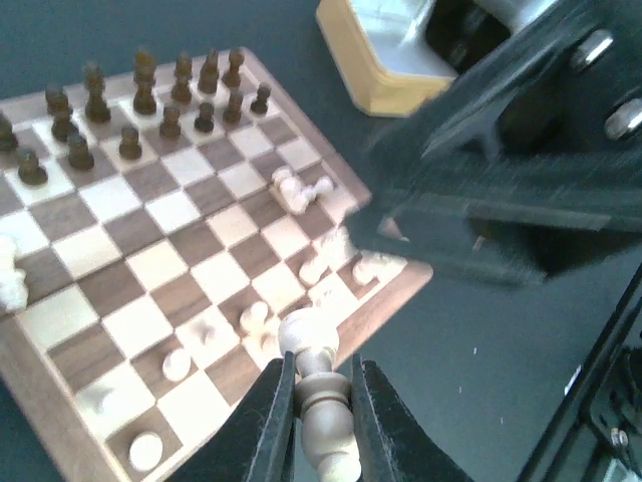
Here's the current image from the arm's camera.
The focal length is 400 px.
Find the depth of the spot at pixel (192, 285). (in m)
0.263 m
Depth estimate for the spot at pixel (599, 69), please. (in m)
0.101 m
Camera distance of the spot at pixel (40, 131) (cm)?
27.1 cm
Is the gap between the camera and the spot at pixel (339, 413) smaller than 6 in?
yes
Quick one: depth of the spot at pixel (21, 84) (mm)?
307 mm
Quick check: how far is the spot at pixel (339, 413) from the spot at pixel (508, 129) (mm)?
127 mm
